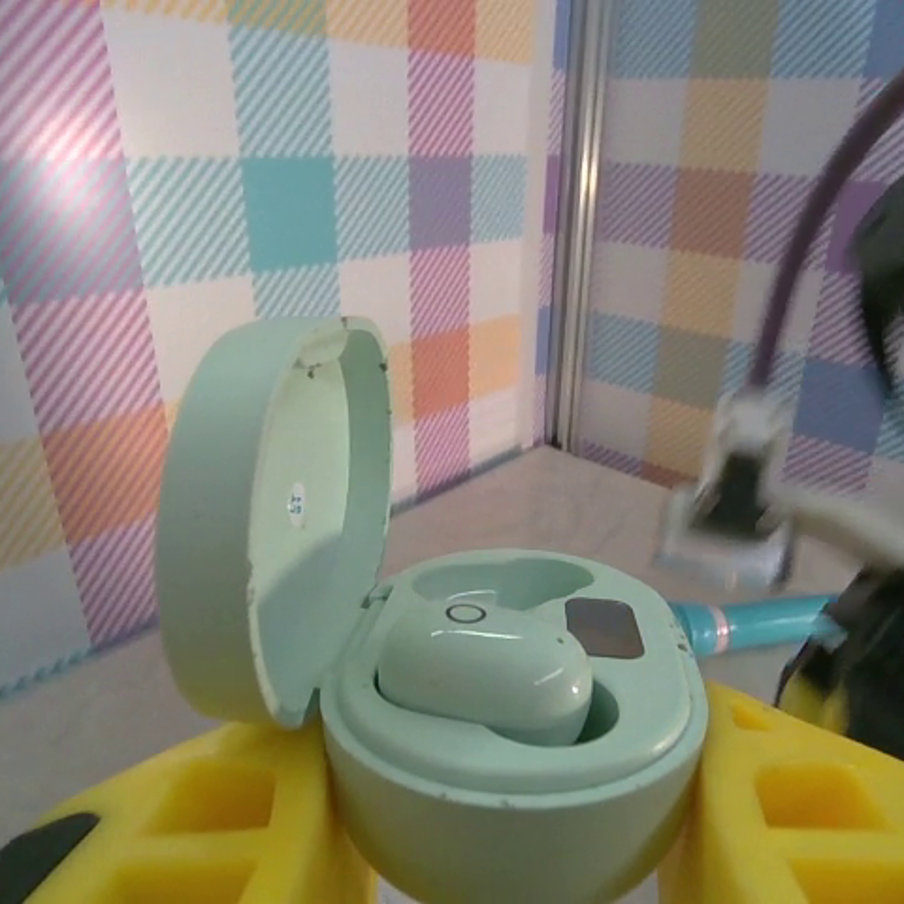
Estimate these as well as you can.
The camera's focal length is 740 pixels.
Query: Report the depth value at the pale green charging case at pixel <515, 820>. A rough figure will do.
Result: Roughly 58 mm
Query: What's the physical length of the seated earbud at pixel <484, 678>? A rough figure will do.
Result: Roughly 20 mm
